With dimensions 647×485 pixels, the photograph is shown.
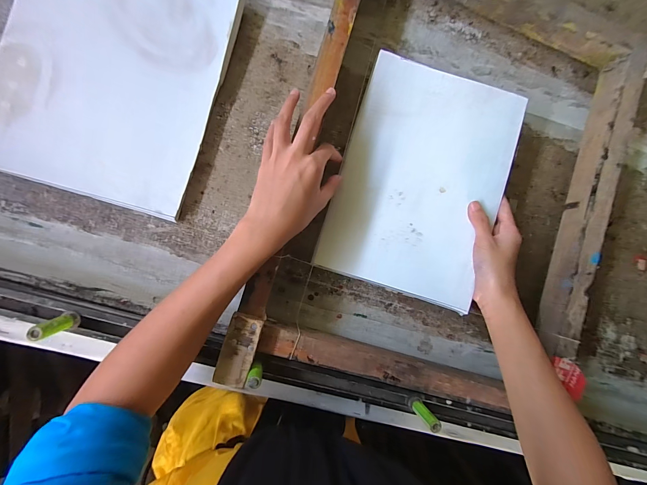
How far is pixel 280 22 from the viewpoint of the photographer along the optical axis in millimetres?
367

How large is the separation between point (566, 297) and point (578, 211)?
4.46 inches

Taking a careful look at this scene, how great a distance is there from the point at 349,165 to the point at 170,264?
240 millimetres

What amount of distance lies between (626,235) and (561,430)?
0.320m

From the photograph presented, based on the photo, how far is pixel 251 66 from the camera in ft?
1.182

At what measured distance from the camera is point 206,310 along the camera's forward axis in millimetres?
265

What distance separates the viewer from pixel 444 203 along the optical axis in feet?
1.197

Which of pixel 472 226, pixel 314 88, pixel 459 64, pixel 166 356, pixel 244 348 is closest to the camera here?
pixel 166 356

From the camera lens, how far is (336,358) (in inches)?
12.62

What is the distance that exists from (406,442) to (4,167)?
1.245 metres

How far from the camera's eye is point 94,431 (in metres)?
0.209

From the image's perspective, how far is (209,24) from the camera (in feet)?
1.105

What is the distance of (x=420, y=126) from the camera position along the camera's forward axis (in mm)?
368

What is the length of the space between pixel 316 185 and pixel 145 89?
0.224m

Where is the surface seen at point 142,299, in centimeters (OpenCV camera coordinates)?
(-20.5, 6.4, 34.0)

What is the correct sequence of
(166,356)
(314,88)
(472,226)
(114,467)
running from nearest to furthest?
(114,467), (166,356), (314,88), (472,226)

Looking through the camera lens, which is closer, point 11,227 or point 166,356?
point 166,356

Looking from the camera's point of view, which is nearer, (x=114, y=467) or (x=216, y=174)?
(x=114, y=467)

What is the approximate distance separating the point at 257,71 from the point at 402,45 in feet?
0.627

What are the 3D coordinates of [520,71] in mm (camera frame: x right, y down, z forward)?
(272, -235, 412)

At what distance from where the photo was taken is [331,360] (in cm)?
32.1

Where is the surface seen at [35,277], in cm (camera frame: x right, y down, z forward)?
(-31.1, 3.8, 32.4)

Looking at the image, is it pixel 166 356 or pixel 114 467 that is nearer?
pixel 114 467
